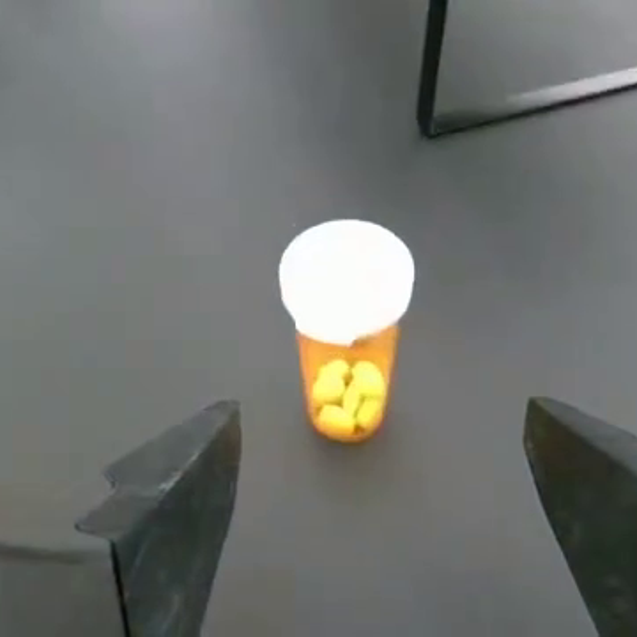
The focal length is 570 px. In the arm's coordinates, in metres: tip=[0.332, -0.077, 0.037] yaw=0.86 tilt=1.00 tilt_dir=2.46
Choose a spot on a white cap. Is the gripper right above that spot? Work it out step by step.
White cap: at (345, 259)
Where the gripper would land: (375, 510)
Error right in the picture: about -0.005 m
Error up in the picture: about 0.032 m
Picture right, in the arm's axes = (cos(yaw), sin(yaw)) = (cos(0.86), sin(0.86)) = (0.652, 0.758)
Picture up, in the arm's axes = (-sin(yaw), cos(yaw)) = (-0.758, 0.652)
Move = error right * picture right + error up * picture up = -0.005 * (0.652, 0.758) + 0.032 * (-0.758, 0.652) = (-0.028, 0.017) m
New position = tip + move = (0.332, -0.077) + (-0.028, 0.017) = (0.304, -0.060) m
Distance to move = sqrt((-0.028)^2 + 0.017^2) = 0.033 m
Lined up (within 0.02 m)? 0.033 >= 0.02, so no
